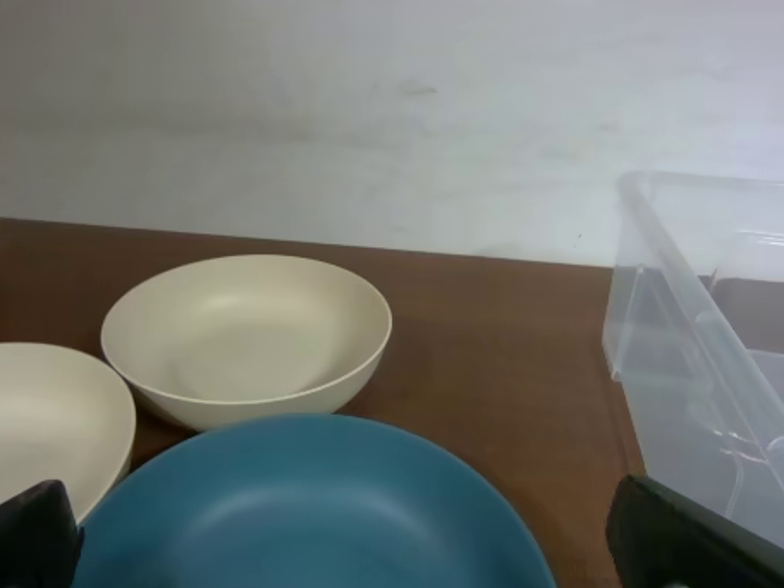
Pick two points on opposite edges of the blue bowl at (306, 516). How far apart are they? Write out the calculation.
True span ≈ 18.8 cm
Opposite edges: (90, 516), (516, 516)
Span in the image = 516 - 90 = 426 px
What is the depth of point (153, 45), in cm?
56.4
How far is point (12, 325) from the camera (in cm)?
47.2
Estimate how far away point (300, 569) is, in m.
0.270
